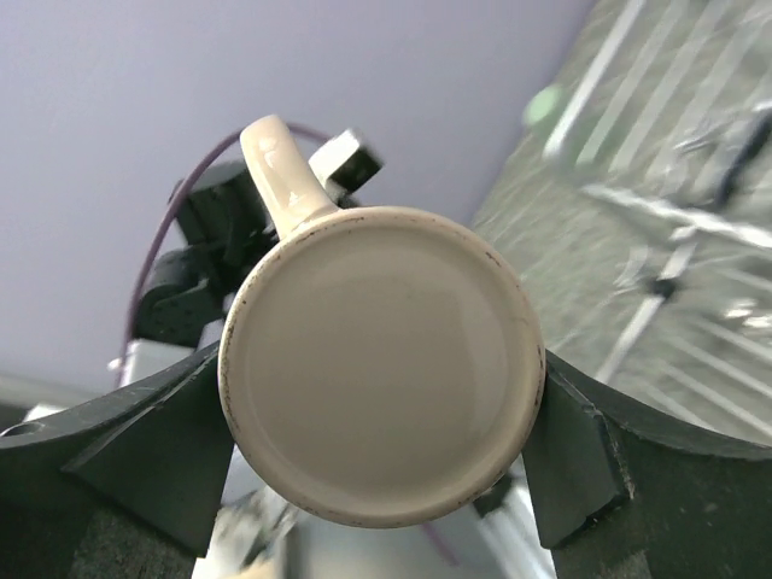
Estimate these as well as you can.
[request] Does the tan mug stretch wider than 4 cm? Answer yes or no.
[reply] Yes.
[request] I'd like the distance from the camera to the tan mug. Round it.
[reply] Roughly 10 cm.
